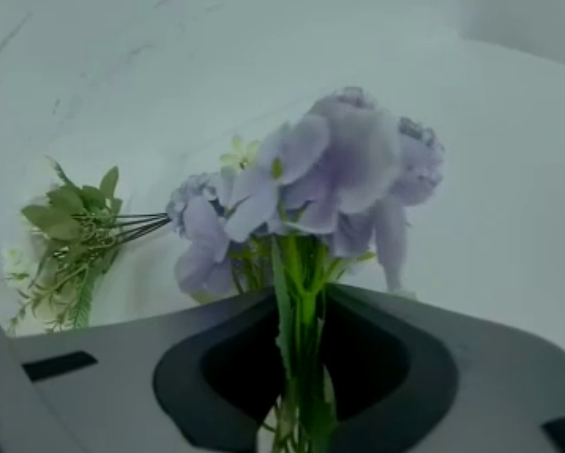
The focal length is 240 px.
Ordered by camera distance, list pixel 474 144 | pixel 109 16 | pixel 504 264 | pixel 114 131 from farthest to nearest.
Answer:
pixel 114 131 → pixel 109 16 → pixel 474 144 → pixel 504 264

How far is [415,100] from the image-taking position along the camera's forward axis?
21.9 centimetres

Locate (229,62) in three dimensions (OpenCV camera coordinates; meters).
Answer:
(-0.078, -0.217, 0.271)

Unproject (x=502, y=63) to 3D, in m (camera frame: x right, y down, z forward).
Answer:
(0.292, -0.197, 0.187)

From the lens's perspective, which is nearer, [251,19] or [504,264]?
[504,264]

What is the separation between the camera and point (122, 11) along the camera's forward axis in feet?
0.64

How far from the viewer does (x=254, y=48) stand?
0.26 meters

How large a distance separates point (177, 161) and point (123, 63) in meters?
0.17

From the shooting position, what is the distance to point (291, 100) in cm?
32.5

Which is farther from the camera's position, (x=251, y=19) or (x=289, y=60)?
(x=289, y=60)

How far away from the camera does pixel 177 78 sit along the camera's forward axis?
0.27m

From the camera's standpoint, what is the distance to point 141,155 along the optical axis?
1.136 feet

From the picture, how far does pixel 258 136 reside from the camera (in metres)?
0.31

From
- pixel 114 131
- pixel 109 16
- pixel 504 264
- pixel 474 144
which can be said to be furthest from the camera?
pixel 114 131

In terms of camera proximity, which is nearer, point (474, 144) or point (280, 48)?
point (474, 144)

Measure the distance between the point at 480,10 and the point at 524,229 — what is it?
47.1cm

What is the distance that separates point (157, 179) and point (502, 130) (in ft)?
1.53

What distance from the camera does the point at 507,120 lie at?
0.496 feet

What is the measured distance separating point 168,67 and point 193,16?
7.6 centimetres

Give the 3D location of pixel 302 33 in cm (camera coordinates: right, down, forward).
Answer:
(2.3, -26.0, 25.6)

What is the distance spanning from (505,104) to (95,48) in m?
0.51

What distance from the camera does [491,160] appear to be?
0.14 m

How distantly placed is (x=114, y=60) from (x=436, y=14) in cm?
51.1
